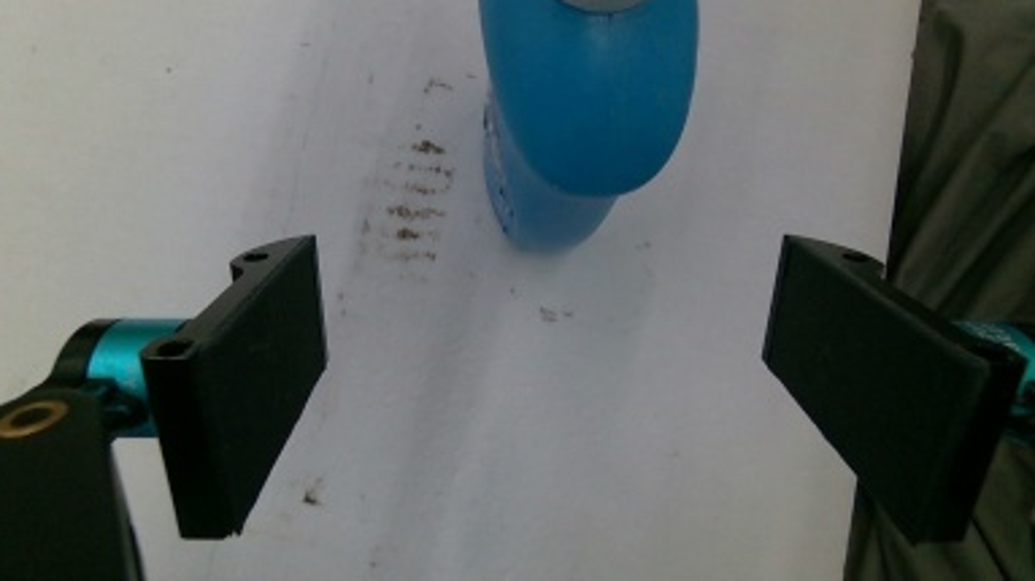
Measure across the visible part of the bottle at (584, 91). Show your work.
Physical size ≈ 4.8 cm
Opposite edges: (490, 91), (693, 91)
Apparent size = 693 − 490 = 203 px
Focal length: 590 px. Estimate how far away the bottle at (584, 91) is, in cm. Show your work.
Distance = focal length × physical size / apparent size = 590 × 4.8 / 203 = 14.0 cm
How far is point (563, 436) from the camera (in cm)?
28.5
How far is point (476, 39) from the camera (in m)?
0.305
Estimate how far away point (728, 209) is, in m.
0.298
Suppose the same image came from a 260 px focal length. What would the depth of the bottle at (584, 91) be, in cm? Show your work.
Distance = focal length × physical size / apparent size = 260 × 4.8 / 203 = 6.1 cm
